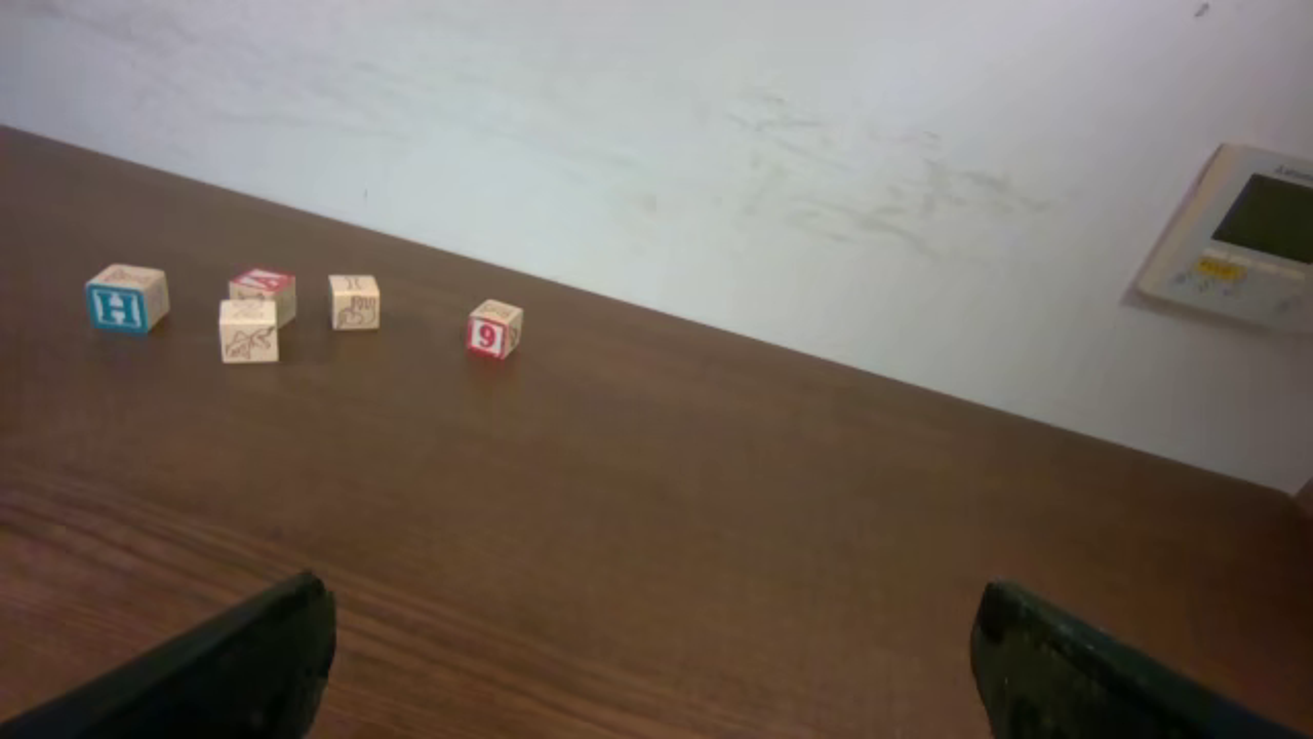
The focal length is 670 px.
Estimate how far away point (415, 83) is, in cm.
57.9
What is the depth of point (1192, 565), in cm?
47.2
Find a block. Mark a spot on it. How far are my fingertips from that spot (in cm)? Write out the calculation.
Where the fingertips would meet: at (649, 612), depth ≈ 9.5 cm
Block: at (130, 288), depth ≈ 40.3 cm
Ahead = object depth - fingertip depth = 40.3 - 9.5 = 30.8 cm
Right of the fingertips ≈ -31.8 cm
Down from the fingertips ≈ -8.3 cm
Straight-line distance = √(ahead² + right² + down²) = √(30.8² + (-31.8)² + (-8.3)²) = 45.0 cm
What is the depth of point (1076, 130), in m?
0.51
